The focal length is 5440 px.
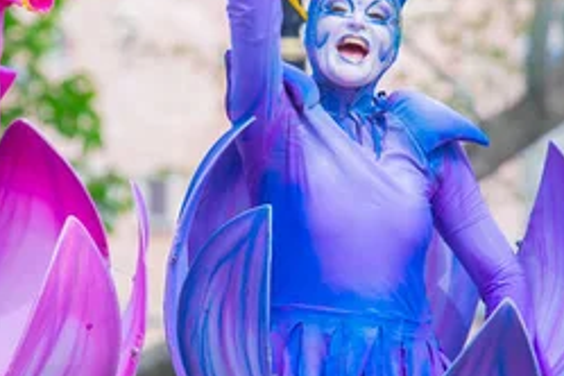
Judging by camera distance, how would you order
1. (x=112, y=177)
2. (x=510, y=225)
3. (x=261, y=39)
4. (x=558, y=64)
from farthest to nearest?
(x=510, y=225) > (x=112, y=177) > (x=558, y=64) > (x=261, y=39)

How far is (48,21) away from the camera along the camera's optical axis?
32.9 meters

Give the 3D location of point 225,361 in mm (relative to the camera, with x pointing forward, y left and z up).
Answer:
(11533, 120, -367)

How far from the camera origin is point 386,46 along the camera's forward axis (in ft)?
39.9

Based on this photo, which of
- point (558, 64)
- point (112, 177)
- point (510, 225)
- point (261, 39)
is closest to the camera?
point (261, 39)

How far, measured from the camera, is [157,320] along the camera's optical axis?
6783 centimetres

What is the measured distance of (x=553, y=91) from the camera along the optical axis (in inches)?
1070

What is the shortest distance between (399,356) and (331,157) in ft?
1.53

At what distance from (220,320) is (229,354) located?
8 cm

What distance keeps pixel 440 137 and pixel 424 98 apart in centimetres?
19

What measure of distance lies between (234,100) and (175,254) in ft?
1.18

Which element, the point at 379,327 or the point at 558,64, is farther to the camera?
the point at 558,64

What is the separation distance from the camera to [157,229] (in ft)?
247

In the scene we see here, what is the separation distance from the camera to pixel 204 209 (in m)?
11.9

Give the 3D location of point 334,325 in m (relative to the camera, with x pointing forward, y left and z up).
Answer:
(11.81, -0.11, -0.30)

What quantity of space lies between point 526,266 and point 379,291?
26.5 inches

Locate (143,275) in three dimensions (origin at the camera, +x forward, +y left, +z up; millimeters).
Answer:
(12024, 305, -193)

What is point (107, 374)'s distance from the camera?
11721 mm

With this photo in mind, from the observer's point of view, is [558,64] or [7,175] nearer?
[7,175]

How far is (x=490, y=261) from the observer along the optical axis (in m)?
12.2

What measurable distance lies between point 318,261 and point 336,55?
525mm

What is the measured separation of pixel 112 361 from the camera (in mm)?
11714

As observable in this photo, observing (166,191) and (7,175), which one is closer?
(7,175)
